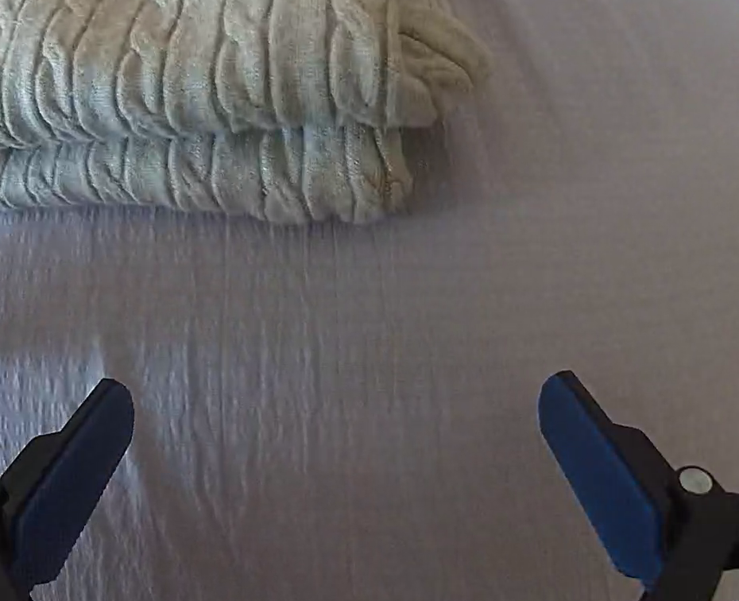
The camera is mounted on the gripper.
I want to know how far the point at x=436, y=25 is from the camera.
[A] 10.2 cm [B] 5.0 cm
Answer:
A
Which one is more in the foreground, the point at x=407, y=102 or the wrinkled lavender bed sheet near x=616, y=167?
[A] the wrinkled lavender bed sheet near x=616, y=167 [B] the point at x=407, y=102
Answer:
B
What's the distance to the point at x=276, y=572 from the camera position?
[A] 11.8 cm [B] 5.9 cm
Answer:
A
The point at x=220, y=462 — depth?
[A] 8.0 cm [B] 12.6 cm [C] 19.8 cm [D] 5.1 cm
Answer:
B
Is the point at x=400, y=296 in front of the point at x=203, y=90, as seen from the camera?
[A] Yes [B] No
Answer:
B
Range to the point at x=354, y=158?
[A] 23.2 cm [B] 12.0 cm
Answer:
B
For the log: distance between the wrinkled lavender bed sheet near x=616, y=167 and the point at x=407, y=102?
[A] 9.0 cm [B] 5.3 cm
Answer:
A
